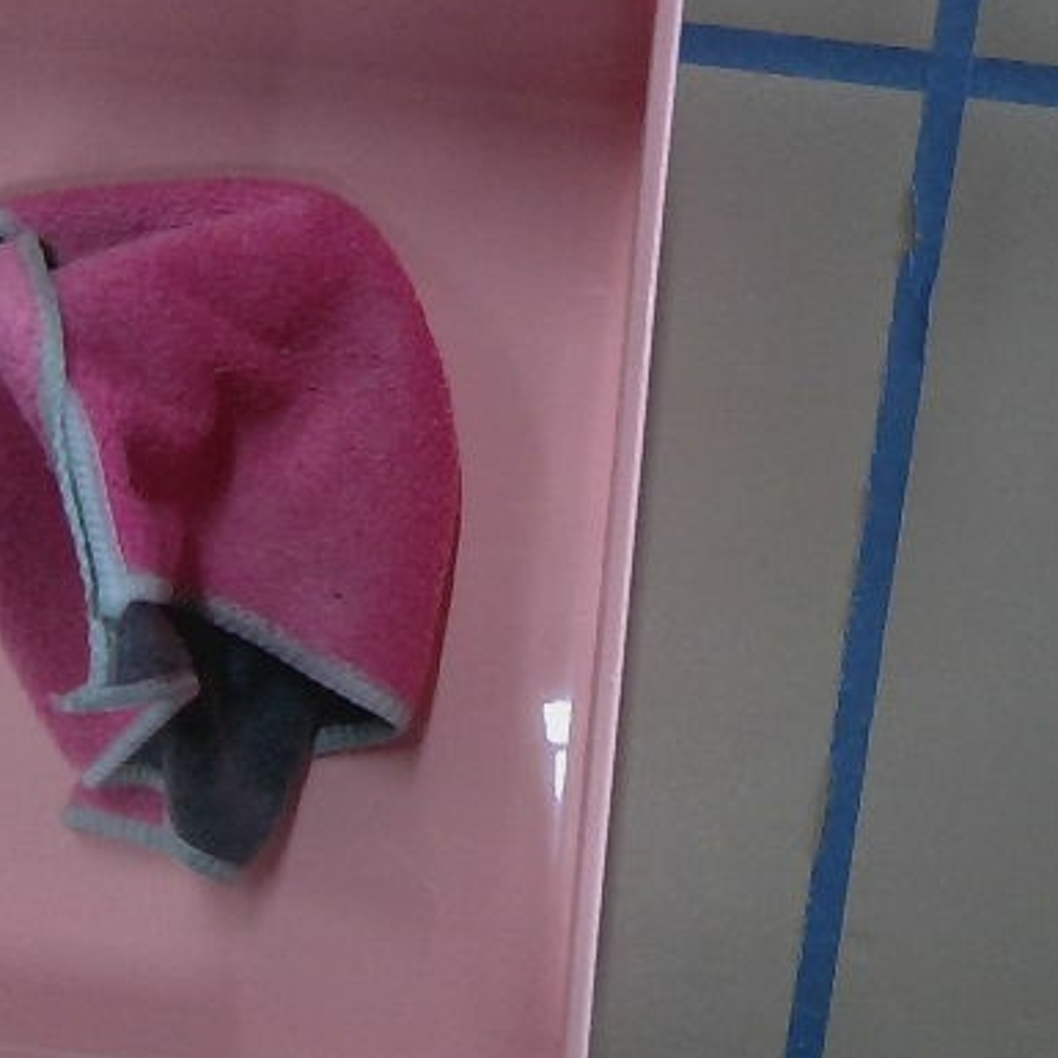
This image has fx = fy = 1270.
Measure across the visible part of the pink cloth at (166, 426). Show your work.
Physical size ~ 16.3 cm
Opposite edges: (30, 195), (355, 747)
Apparent size = sqrt((355 - 30)**2 + (747 - 195)**2) = 641 px
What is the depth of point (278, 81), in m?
0.33
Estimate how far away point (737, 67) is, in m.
0.32
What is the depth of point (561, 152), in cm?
32.5
